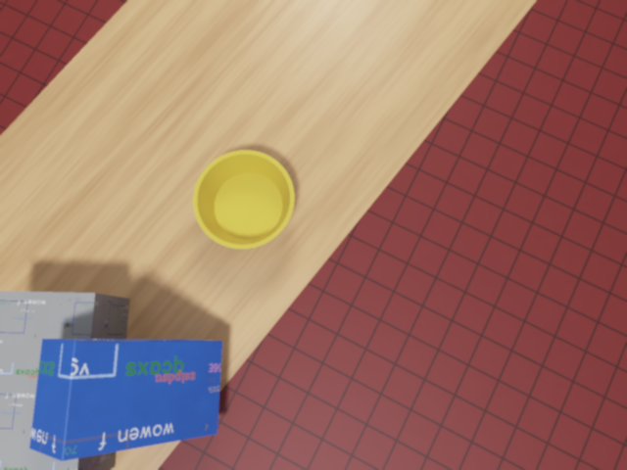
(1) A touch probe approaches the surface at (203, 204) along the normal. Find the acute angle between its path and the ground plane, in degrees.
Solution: approximately 19°
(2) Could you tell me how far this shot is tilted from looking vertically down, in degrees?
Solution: approximately 11°
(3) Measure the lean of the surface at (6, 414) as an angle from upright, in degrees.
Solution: approximately 90°
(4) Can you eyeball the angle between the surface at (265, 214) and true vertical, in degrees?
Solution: approximately 90°
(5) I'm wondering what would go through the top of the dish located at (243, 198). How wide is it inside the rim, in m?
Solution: approximately 0.062 metres
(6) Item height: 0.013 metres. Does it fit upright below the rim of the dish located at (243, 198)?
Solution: yes
